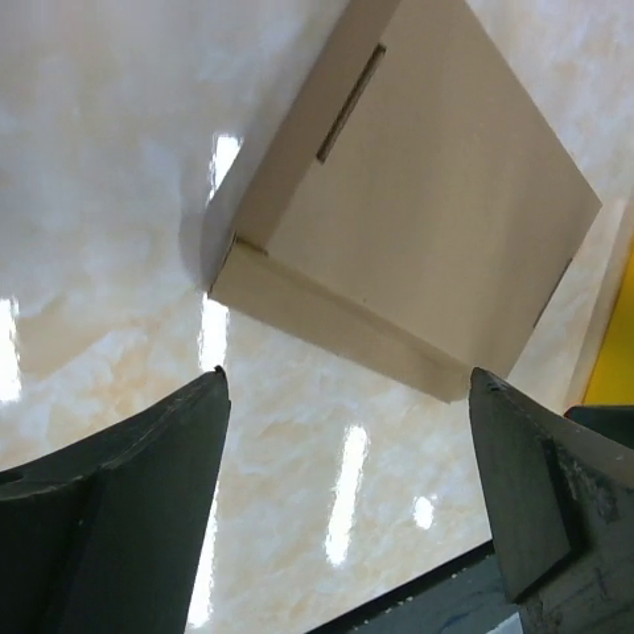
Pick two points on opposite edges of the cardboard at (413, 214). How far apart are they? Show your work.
Real size ≈ 16.4 cm
Edge pixels: (339, 353), (500, 54)
Size in pixels = √((500 − 339)² + (353 − 54)²) = 340 px
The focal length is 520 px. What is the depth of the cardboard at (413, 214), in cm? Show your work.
Depth = focal length × real size / size in pixels = 520 × 16.4 / 340 = 25.1 cm
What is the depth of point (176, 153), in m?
0.197
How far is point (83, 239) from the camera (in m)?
0.189
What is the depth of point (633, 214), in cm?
41.4
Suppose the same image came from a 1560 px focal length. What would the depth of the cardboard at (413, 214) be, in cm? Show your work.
Depth = focal length × real size / size in pixels = 1560 × 16.4 / 340 = 75.2 cm
